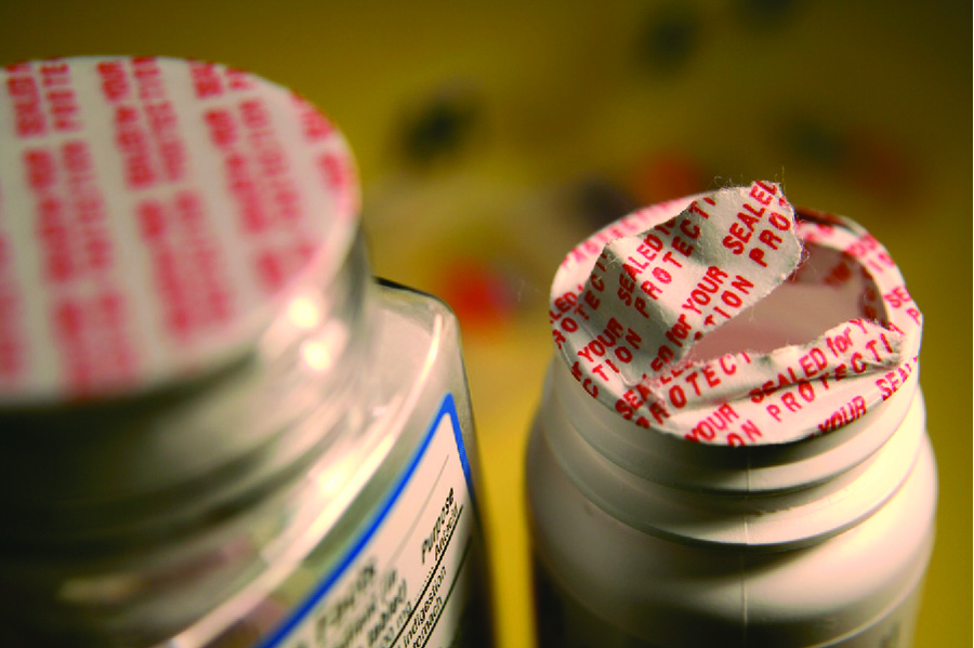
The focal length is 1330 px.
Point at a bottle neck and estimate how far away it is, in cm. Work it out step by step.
Position in the image: (734, 475)
Endpoints: (558, 459), (903, 478)
Apparent span = sqrt((903 - 558)**2 + (478 - 459)**2) = 346 px
True span ~ 3.0 cm
Distance = focal length * true span / apparent span = 1330 * 3.0 / 346 = 11.5 cm
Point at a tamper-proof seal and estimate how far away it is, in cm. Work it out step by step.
Position in the image: (708, 289)
Endpoints: (552, 305), (919, 331)
Apparent span = sqrt((919 - 552)**2 + (331 - 305)**2) = 368 px
True span ~ 3.2 cm
Distance = focal length * true span / apparent span = 1330 * 3.2 / 368 = 11.6 cm
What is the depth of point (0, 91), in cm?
10.2
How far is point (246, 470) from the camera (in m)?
0.091
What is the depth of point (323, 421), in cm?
9.5
